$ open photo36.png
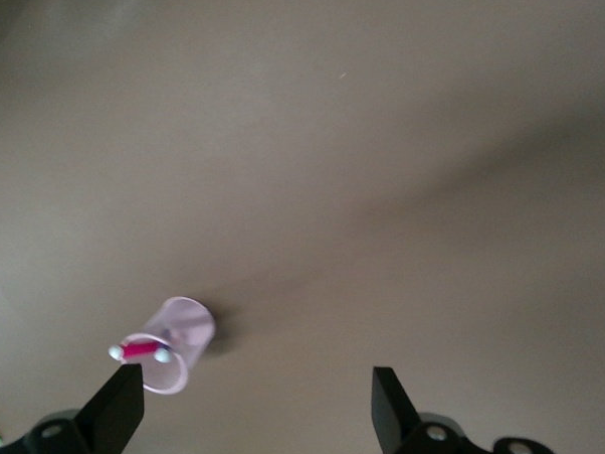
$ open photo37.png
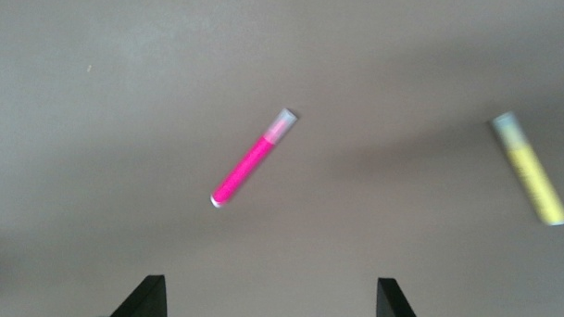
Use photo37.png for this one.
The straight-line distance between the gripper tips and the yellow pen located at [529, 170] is 31.3 cm.
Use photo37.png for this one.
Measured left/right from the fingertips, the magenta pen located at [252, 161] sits 3.6 cm left.
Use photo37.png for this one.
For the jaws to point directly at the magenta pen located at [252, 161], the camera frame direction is up.
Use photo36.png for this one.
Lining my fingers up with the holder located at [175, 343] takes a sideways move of 12.7 cm left.
